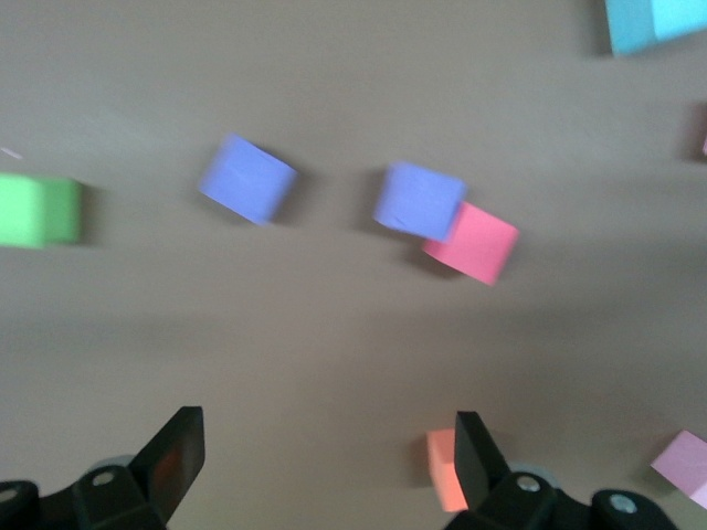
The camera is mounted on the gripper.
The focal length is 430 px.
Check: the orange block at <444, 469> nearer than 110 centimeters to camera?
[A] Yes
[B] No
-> A
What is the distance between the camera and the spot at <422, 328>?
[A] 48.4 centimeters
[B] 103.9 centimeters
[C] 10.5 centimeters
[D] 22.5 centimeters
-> A
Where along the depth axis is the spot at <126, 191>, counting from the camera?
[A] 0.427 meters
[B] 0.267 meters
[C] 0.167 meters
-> A
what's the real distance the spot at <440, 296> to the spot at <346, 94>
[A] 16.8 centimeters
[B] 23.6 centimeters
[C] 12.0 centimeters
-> B
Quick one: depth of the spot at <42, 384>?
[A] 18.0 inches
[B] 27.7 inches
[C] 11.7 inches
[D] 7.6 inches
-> A
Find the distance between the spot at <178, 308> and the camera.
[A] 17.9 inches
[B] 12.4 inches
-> A
